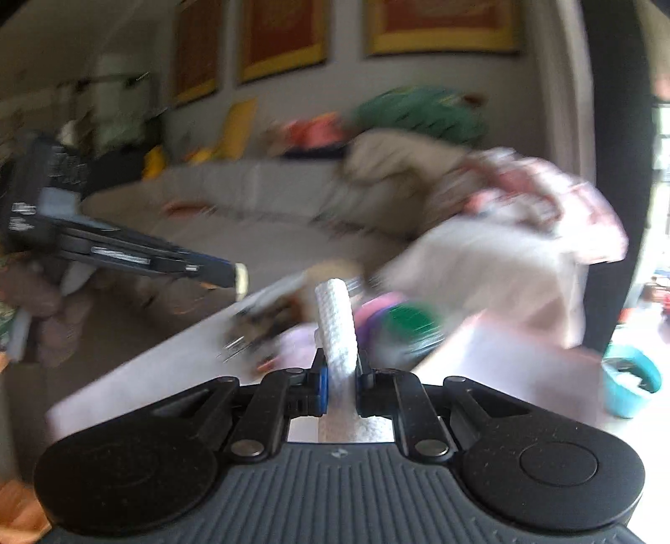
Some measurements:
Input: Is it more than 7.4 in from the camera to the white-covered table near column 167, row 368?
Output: Yes
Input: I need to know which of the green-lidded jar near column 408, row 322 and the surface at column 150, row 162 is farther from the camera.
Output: The surface at column 150, row 162
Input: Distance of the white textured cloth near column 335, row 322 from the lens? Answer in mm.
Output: 120 mm
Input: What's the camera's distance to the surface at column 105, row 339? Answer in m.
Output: 1.243 m
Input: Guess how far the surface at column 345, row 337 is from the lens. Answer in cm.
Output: 11.8 cm
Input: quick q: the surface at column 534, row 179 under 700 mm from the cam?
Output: Yes
